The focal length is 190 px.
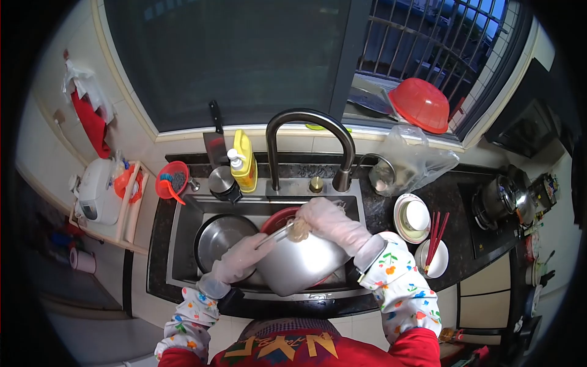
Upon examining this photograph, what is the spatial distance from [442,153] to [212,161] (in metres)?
0.82

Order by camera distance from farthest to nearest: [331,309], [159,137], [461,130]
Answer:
[461,130] > [159,137] > [331,309]

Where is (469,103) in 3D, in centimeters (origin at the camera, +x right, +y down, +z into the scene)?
(84.2, -39.4, 58.2)

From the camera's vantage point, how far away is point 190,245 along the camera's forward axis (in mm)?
683

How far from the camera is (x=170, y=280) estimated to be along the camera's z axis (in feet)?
1.65

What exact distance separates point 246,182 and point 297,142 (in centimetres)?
23.2

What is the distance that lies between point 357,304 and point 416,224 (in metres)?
0.34

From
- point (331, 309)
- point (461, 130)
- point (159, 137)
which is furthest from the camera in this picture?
point (461, 130)

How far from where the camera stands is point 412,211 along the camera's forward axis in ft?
1.84

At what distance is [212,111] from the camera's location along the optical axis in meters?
0.53

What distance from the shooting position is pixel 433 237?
0.53 metres

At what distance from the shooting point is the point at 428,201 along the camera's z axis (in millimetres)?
687

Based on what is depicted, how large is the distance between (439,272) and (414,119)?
63.8 cm

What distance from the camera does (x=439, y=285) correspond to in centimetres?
52.0

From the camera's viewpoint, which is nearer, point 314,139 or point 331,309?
point 331,309

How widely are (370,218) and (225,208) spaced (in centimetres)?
64.8

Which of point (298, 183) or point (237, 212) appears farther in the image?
point (237, 212)

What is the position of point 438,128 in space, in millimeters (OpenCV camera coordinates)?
(649, -256, 688)

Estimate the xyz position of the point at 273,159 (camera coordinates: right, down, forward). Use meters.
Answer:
(-0.079, -0.065, 0.530)

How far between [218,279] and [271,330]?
173 mm

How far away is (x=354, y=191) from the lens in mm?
705

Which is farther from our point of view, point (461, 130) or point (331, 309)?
point (461, 130)

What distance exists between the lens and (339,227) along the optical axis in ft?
1.26
